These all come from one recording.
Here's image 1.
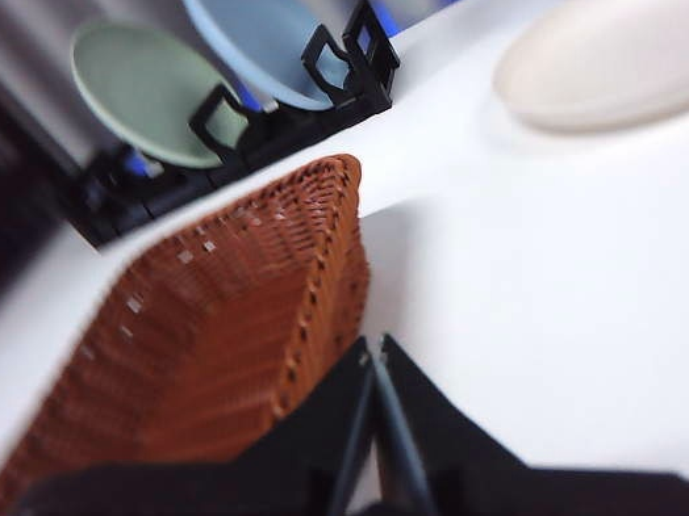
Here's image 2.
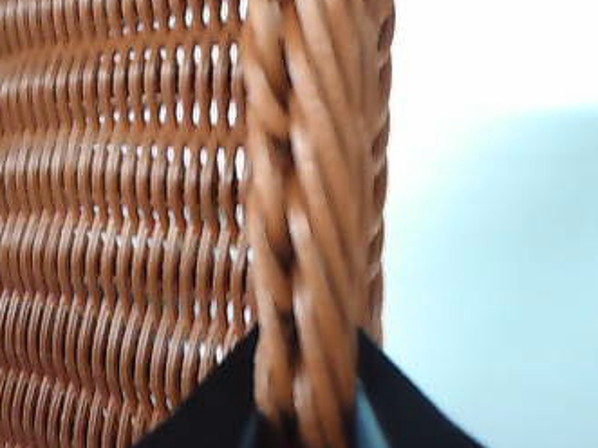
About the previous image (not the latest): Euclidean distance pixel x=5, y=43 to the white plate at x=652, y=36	0.868 m.
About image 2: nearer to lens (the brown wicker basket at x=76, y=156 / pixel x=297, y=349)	Pixel x=297, y=349.
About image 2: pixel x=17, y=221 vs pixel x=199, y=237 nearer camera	Pixel x=199, y=237.
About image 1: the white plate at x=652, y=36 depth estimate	0.391 m.
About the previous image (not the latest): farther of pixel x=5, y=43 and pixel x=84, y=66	Pixel x=5, y=43.
